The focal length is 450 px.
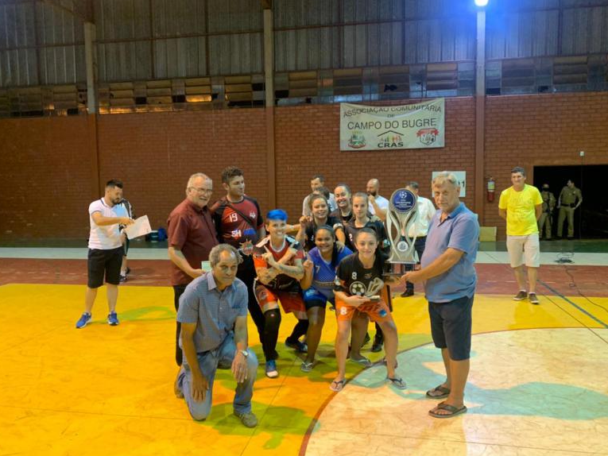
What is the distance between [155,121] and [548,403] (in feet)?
46.7

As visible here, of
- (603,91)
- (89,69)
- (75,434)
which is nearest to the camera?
(75,434)

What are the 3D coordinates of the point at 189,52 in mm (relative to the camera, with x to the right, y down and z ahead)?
(-3766, -5796, 14815)

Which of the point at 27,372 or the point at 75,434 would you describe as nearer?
the point at 75,434

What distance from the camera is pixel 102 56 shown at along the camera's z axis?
15316 mm

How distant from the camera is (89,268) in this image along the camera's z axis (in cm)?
580

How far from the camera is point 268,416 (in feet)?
11.4

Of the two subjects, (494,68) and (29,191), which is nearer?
(494,68)

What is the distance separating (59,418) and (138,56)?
14165 millimetres

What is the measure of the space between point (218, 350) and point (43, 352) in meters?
2.69

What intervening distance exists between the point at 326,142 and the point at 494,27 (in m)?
5.88

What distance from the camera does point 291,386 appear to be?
403 centimetres

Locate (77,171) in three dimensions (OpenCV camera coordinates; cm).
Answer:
(-779, -196, 1554)

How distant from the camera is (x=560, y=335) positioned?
5.10 metres

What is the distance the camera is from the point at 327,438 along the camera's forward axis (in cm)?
314

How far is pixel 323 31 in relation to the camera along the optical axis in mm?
13950

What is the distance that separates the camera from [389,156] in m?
13.6

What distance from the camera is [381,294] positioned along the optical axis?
13.8ft

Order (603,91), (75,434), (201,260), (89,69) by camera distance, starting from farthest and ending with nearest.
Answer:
1. (89,69)
2. (603,91)
3. (201,260)
4. (75,434)

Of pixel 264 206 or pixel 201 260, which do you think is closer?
pixel 201 260

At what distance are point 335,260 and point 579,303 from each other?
164 inches

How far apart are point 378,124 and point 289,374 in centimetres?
1059

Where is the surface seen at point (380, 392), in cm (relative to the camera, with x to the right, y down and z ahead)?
(65, 141, 385)
